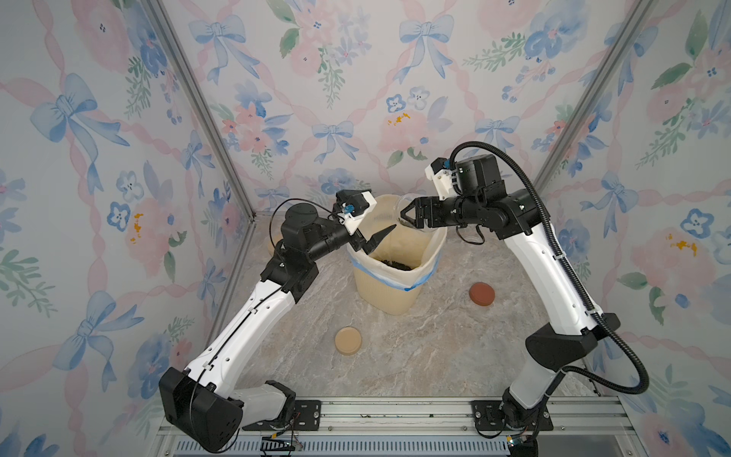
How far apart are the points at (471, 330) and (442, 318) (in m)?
0.096
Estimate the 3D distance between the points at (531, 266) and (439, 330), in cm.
50.2
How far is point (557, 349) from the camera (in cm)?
46.0
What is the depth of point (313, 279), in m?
0.548
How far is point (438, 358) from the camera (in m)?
0.859
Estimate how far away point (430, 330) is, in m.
0.910
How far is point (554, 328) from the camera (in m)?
0.469
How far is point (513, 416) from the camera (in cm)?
66.1
